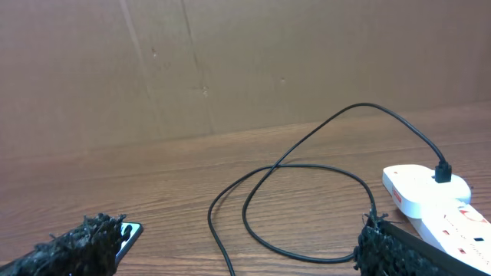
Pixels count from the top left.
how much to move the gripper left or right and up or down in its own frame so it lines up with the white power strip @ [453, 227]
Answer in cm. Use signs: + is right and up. (+22.0, -12.3)
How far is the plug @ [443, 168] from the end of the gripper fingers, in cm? 27.9
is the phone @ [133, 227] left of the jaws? yes
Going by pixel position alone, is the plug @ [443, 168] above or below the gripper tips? above
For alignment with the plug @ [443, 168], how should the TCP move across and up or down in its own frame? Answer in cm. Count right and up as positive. (+21.7, -7.1)
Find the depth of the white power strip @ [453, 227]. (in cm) 25.9
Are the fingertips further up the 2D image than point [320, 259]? yes
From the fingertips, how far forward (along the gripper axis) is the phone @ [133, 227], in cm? 21.2
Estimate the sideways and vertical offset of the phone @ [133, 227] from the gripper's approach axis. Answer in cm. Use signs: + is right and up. (-16.7, -21.0)
